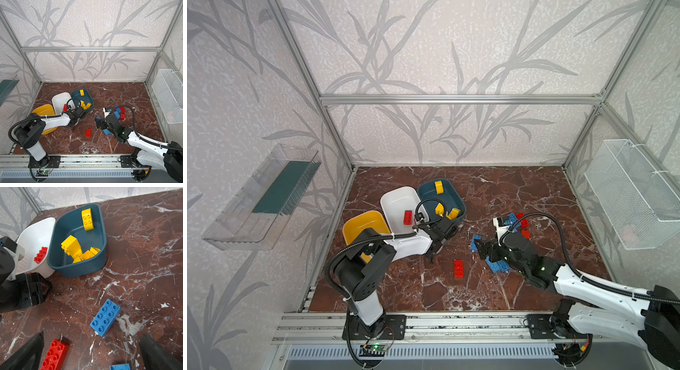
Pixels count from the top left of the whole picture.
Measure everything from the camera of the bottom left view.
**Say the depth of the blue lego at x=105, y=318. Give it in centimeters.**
20.5 centimeters or so.

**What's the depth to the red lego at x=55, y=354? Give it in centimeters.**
I'd estimate 19.7 centimeters.

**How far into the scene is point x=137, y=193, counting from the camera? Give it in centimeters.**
Its depth is about 43.7 centimeters.

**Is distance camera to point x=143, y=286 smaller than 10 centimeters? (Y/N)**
N

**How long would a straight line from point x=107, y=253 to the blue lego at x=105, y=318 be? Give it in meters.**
~0.180 meters

